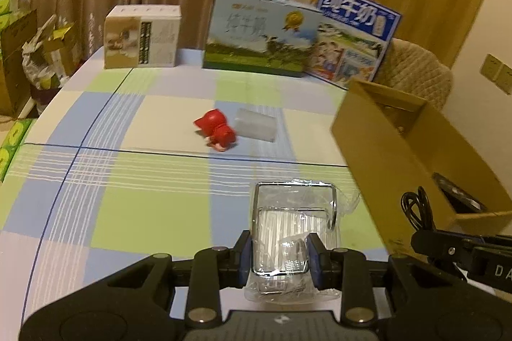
- What is the Euclidean distance between the blue milk box seen at x=257, y=32 and the brown cardboard box seen at x=391, y=136?
A) 10.2 inches
B) 16.8 inches
- B)
- Grasp planning: width of the red toy seen at x=215, y=126?
A) 1.6 inches
B) 3.3 inches
C) 2.3 inches
- A)
- Work out how long the red toy seen at x=215, y=126 is.
A) 1.4 inches
B) 2.7 inches
- B)
- Where along the depth axis is the red toy seen at x=215, y=126, counting from the camera?
A) 16.4 inches
B) 3.9 inches
C) 8.0 inches
- A)
